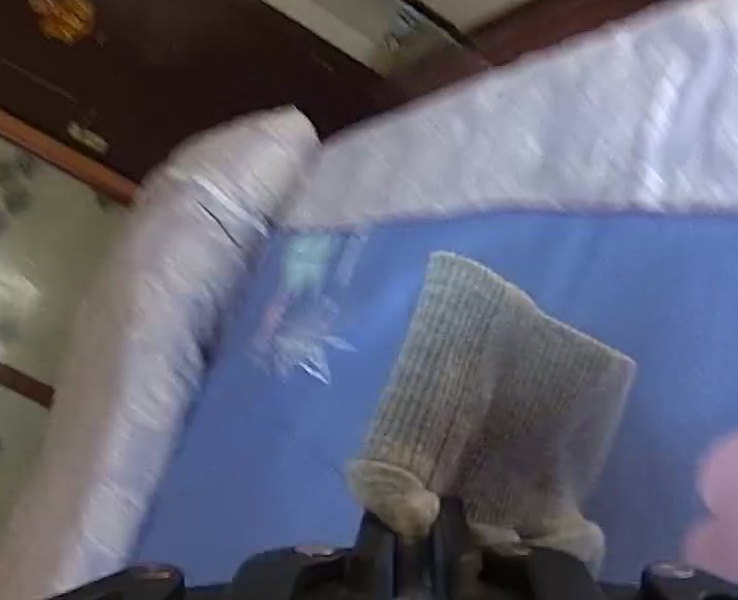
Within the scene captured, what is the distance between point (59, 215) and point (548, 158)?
6.880 feet

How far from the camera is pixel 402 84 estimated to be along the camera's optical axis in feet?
9.42

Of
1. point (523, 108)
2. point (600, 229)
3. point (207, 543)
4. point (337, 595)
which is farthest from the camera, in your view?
point (207, 543)

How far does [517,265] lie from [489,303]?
13.88 inches

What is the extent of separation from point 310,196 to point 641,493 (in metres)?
0.73

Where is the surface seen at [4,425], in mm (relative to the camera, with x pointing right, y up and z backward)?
(-1182, -389, -2189)

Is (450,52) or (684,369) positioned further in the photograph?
(450,52)

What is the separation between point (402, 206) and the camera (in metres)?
0.69

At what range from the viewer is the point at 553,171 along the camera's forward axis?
0.49 m

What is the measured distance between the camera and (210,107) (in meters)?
2.78

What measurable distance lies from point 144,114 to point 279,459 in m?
2.28

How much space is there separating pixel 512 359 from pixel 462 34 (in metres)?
2.43

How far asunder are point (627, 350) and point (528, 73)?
0.32 m

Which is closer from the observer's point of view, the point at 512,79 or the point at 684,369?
the point at 684,369

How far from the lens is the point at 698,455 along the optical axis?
287mm

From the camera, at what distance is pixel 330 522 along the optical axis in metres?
0.54

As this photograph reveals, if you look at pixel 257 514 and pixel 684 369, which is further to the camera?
pixel 257 514

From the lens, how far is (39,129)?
95.44 inches

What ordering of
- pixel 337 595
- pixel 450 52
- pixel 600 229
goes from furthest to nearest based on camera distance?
pixel 450 52 > pixel 600 229 > pixel 337 595

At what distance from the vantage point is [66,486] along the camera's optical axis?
1165 millimetres

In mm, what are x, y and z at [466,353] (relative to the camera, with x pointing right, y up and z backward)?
(17, -10, -133)

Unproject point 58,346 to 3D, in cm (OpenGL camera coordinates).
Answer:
(-100.2, -14.0, -226.2)

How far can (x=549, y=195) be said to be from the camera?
0.48 m
